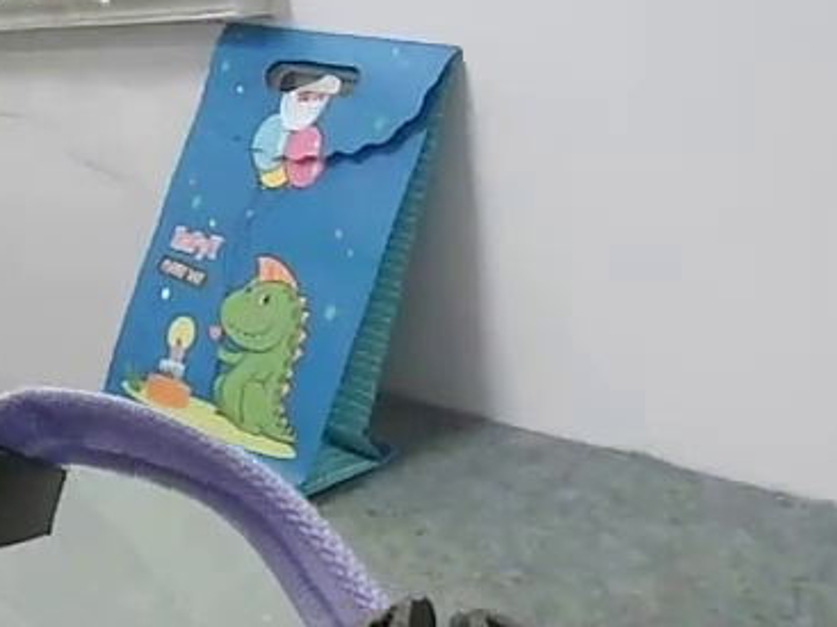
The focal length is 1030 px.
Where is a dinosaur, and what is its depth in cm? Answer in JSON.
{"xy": [263, 313], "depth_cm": 58.9}
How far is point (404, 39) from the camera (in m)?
0.582
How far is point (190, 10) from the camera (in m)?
0.638
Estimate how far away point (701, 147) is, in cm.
50.1
